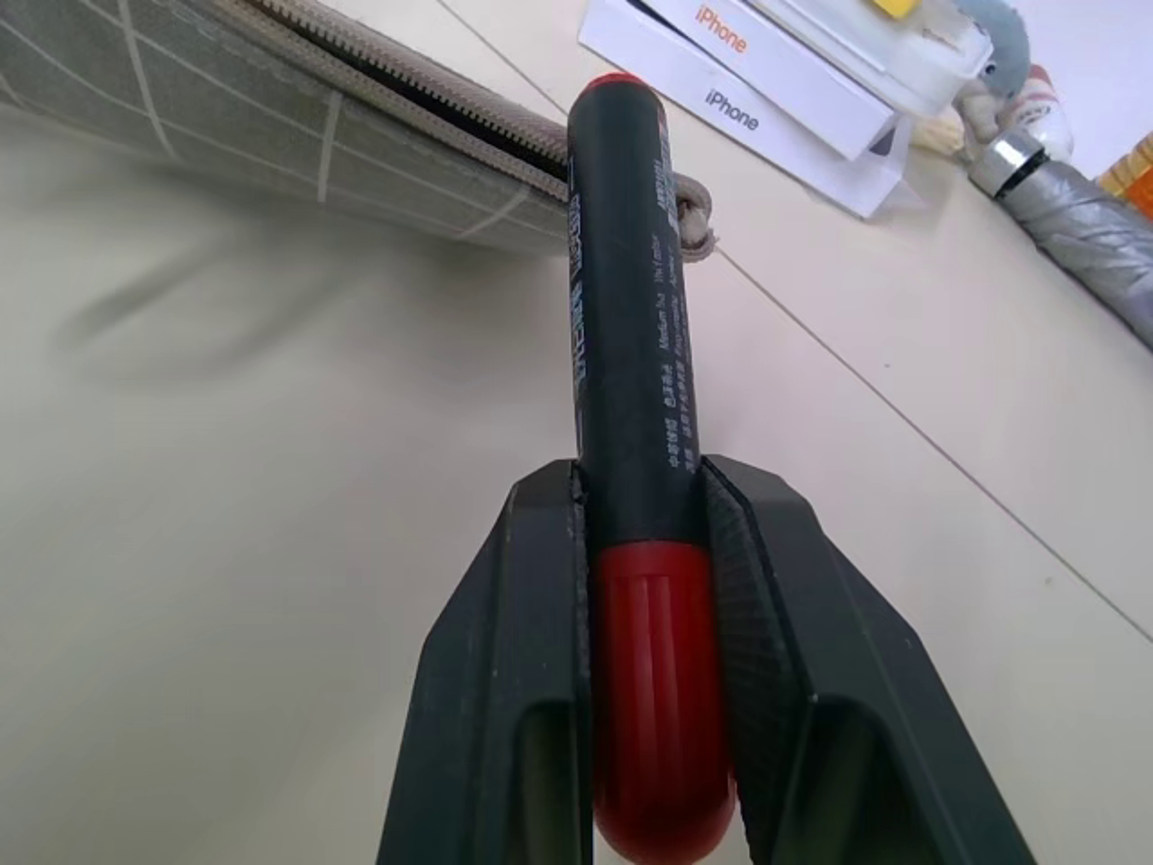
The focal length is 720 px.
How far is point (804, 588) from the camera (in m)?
0.065
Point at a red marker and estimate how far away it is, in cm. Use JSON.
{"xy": [662, 773], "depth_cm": 7.2}
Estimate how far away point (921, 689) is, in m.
0.060
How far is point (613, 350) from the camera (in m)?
0.099
